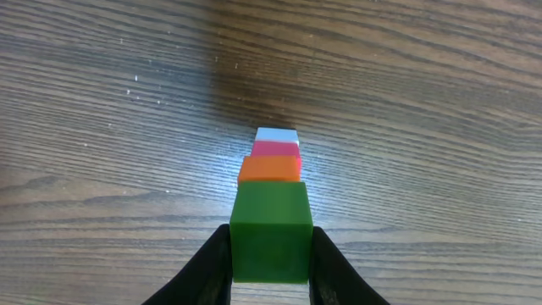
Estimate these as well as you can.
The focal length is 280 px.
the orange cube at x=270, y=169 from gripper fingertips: 0.03m
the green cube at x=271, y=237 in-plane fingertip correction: Right by 0.00m / up by 0.01m
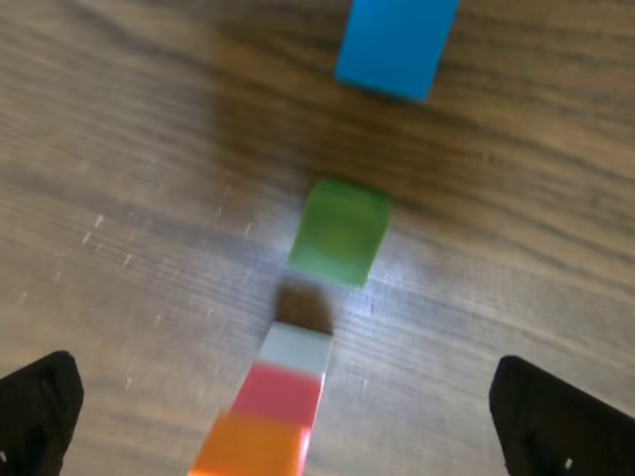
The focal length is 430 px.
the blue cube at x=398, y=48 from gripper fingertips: 0.09m
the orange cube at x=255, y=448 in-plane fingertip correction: Left by 0.01m / down by 0.03m
